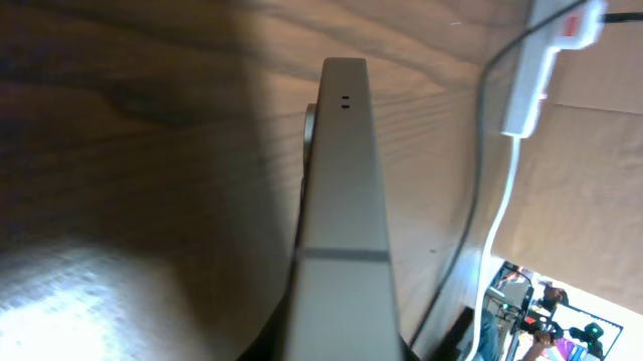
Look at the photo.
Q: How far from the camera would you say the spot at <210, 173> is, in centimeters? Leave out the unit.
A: 10.4
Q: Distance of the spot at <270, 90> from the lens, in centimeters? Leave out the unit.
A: 11.3
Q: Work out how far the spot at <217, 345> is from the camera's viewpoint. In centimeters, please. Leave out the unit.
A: 12.8
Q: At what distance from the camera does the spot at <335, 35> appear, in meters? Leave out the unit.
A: 0.129
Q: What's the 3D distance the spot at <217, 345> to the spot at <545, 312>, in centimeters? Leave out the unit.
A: 282.5
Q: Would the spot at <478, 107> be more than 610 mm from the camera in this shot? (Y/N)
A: N
